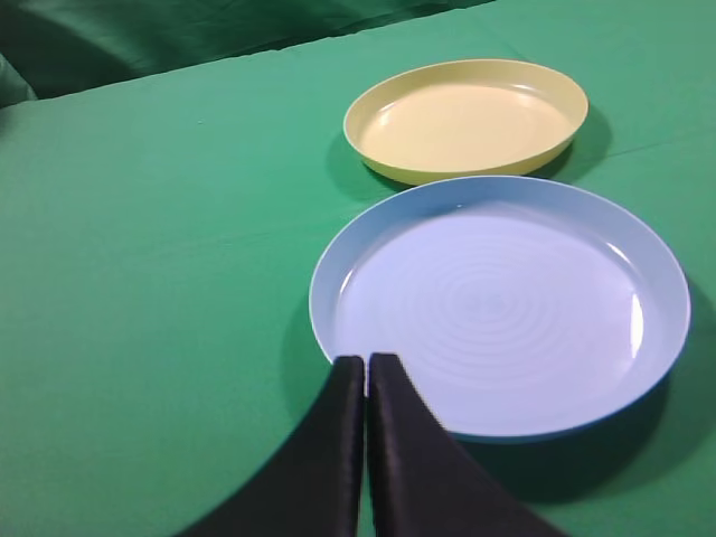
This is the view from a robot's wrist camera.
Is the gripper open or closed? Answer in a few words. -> Closed or nearly closed
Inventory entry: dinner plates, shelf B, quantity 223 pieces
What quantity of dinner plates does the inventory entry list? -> The entry lists 223 pieces.
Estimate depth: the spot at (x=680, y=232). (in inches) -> 13.8
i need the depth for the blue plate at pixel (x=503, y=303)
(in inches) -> 12.6
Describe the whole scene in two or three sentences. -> Two empty plates sit on a green surface, a pale blue one in front and a pale yellow one behind it. The dark fingers of a gripper reach in from the bottom of the view, near the blue plate.
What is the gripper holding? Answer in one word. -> Nothing
